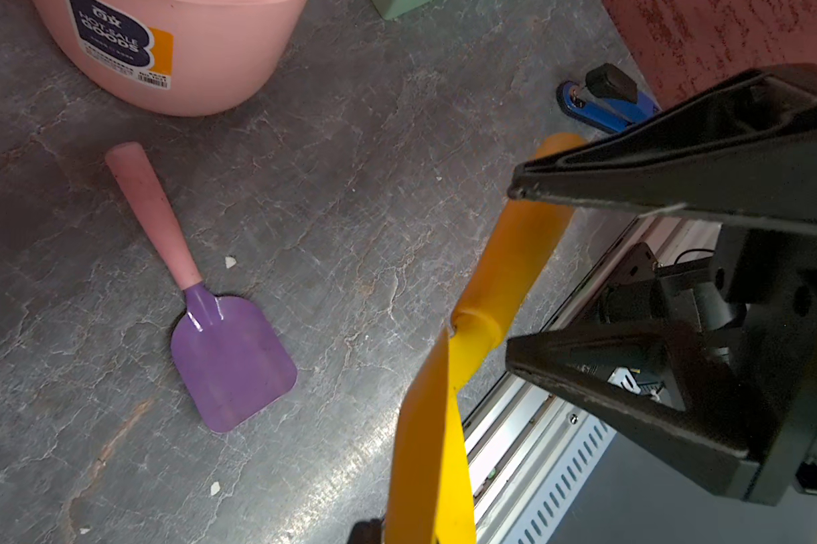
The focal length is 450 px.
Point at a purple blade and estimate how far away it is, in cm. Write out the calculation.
Pixel: (233, 361)
Endpoints: (188, 288), (259, 409)
Size in pixels = sqrt((259 - 188)^2 + (409 - 288)^2) = 140 px
True size: about 9.9 cm
Distance from the camera = focal length * true size / size in pixels = 450 * 9.9 / 140 = 31.8 cm
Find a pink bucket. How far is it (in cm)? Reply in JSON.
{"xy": [171, 27], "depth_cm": 23.8}
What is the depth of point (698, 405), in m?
0.147
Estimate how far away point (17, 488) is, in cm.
28.5
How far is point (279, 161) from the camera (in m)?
0.391
